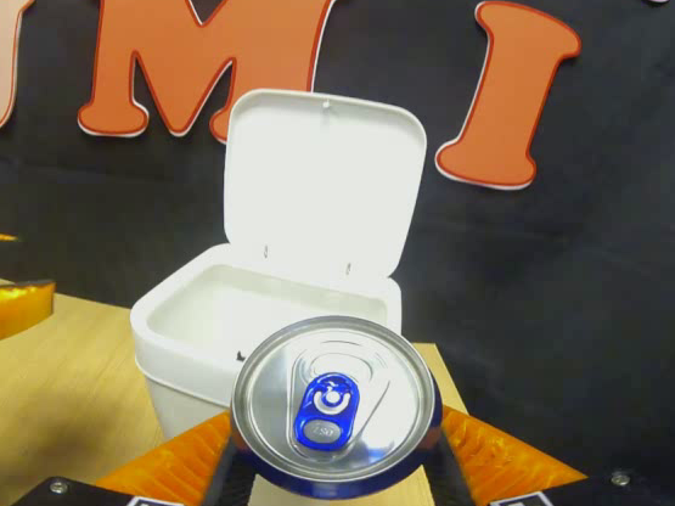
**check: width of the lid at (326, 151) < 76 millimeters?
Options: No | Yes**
No

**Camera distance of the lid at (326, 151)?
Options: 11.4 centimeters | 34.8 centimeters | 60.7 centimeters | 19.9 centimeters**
34.8 centimeters

